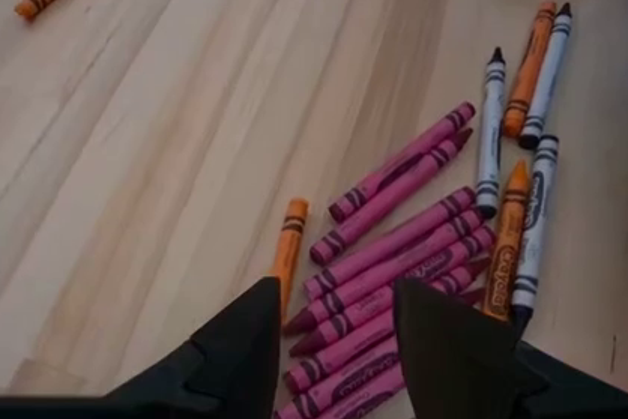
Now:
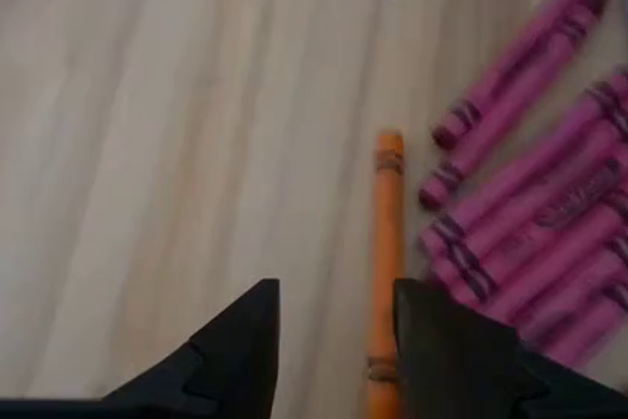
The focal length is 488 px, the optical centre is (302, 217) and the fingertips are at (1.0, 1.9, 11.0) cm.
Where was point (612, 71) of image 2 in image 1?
[460, 190]
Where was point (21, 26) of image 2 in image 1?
[27, 62]
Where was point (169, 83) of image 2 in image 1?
[139, 130]
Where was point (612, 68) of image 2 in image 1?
[460, 188]
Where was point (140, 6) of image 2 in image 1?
[130, 67]
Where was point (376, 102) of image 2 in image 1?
[294, 178]
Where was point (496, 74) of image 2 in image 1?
[382, 175]
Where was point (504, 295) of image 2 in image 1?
[356, 335]
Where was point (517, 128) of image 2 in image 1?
[389, 217]
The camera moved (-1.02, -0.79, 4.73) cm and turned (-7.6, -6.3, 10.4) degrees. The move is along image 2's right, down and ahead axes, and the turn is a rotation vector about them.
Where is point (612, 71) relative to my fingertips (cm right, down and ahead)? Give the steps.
Same point in image 1: (460, 190)
Lens distortion: small
With the camera's turn undone = (460, 190) rotated by (7.6, 6.3, -10.4) degrees = (511, 87)
Disparity in x = 511 - 612 = -101 px
Pixels from centre = 511 - 302 = 209 px
Depth = (focal length * move right - pixels from centre * move ahead) / disparity = (488 * (-1.02) - 209 * 4.73) / (-101) = (-497.76 - 988.57) / (-101) = -1486.33 / (-101) = 14.7 cm
Right of the camera = (x - centre x) * depth / focal length = (612 - 302) * 14.7 / 488 = 9.3 cm
Down from the camera = (y - centre y) * depth / focal length = (71 - 217) * 14.7 / 488 = -4.4 cm
Offset = (right, down, depth) - fingertips = (9.3, -4.4, 14.7) - (1.0, 1.9, 11.0) = (8.3, -6.3, 3.7) cm
Between the fingers? no
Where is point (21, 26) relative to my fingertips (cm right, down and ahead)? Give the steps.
Same point in image 1: (27, 62)
Lens distortion: small
With the camera's turn undone = (27, 62) rotated by (7.6, 6.3, -10.4) degrees = (55, 47)
Disparity in x = 55 - 21 = 34 px
Pixels from centre = 55 - 302 = -247 px
Depth = (focal length * move right - pixels from centre * move ahead) / disparity = (488 * (-1.02) - (-247) * 4.73) / 34 = (-497.76 - (-1168.31)) / 34 = 670.55 / 34 = 19.7 cm
Right of the camera ≈ -11.4 cm
Down from the camera ≈ -7.9 cm
Offset = (right, down, depth) - fingertips = (-11.4, -7.9, 19.7) - (1.0, 1.9, 11.0) = (-12.4, -9.8, 8.7) cm
Between the fingers? no
